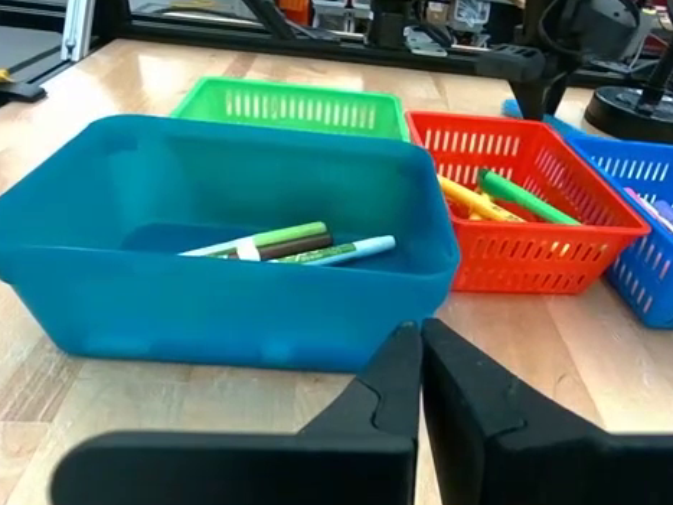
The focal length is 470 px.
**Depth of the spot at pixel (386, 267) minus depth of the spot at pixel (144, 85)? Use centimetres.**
-22.5

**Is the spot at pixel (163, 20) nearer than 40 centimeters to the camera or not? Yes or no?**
no

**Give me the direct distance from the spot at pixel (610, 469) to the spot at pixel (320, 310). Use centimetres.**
15.2

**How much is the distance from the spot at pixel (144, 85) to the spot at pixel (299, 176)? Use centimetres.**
31.3

